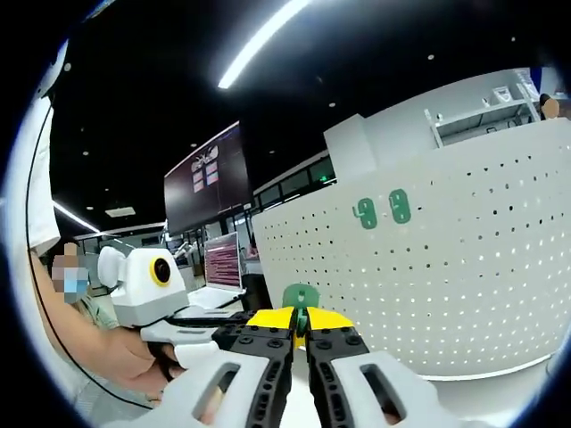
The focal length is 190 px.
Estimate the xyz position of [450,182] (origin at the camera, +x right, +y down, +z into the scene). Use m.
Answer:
(0.184, -0.044, 0.167)

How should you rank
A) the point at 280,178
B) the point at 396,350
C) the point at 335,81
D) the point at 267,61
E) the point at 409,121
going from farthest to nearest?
the point at 280,178, the point at 409,121, the point at 335,81, the point at 267,61, the point at 396,350

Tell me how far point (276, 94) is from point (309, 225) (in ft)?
7.926

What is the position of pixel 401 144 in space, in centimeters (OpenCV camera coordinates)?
(151.3, -106.7, 224.6)

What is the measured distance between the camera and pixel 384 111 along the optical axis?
2.343 meters

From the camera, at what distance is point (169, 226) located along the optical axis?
0.844 meters

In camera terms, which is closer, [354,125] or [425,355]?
[425,355]

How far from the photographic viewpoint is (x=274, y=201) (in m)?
4.803

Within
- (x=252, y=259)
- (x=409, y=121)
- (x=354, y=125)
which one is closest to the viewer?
(x=409, y=121)

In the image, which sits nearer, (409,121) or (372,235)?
(372,235)

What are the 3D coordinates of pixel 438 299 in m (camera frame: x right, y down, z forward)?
(0.193, 0.108, 0.185)

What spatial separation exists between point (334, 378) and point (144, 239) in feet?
20.378

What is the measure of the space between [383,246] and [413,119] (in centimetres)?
278.3

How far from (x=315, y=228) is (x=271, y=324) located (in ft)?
0.857

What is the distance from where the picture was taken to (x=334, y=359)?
2.08 inches

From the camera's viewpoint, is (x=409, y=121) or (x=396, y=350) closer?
(x=396, y=350)

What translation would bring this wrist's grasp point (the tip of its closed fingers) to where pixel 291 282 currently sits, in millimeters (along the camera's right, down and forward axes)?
(-22, 85, 278)

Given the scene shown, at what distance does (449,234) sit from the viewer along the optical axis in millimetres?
175

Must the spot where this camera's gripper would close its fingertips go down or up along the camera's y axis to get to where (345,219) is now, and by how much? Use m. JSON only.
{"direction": "up", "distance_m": 0.055}

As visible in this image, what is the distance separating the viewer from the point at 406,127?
214.5cm

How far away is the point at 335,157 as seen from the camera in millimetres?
2844

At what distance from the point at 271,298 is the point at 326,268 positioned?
22.9cm

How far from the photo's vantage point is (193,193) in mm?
748

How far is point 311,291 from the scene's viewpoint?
0.417 feet

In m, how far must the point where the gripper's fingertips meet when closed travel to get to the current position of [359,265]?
0.174

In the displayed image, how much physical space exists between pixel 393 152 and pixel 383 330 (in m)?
2.715

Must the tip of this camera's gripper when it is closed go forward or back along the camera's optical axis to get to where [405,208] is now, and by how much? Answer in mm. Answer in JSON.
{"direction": "forward", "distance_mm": 88}
